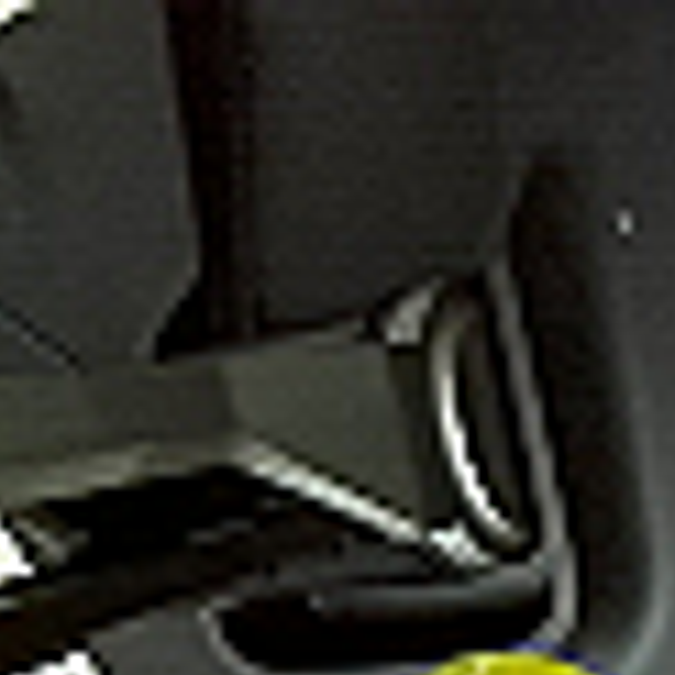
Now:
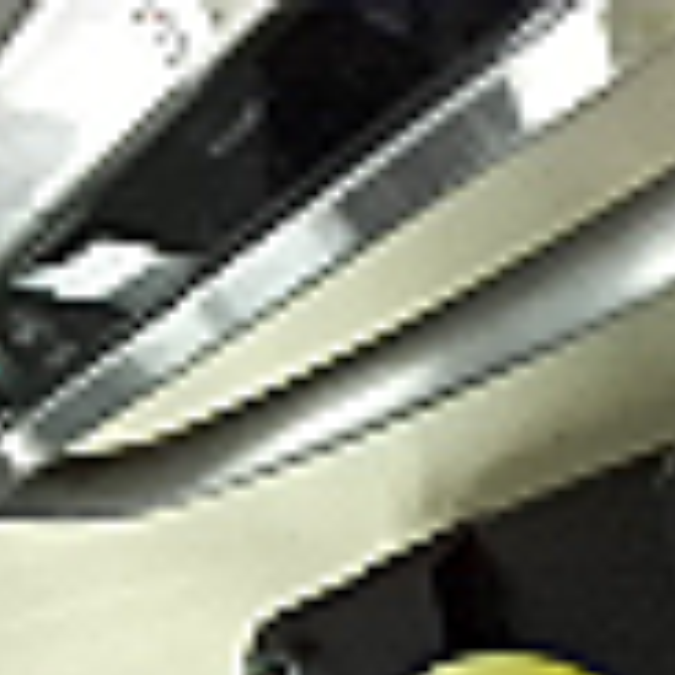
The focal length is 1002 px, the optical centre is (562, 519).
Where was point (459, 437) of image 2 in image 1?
out of view
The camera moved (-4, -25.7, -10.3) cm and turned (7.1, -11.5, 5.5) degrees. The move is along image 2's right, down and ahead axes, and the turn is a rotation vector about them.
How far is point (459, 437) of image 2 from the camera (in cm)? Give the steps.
In image 1: out of view, so can't triangulate
Depth by eye ≈ 103.3 cm
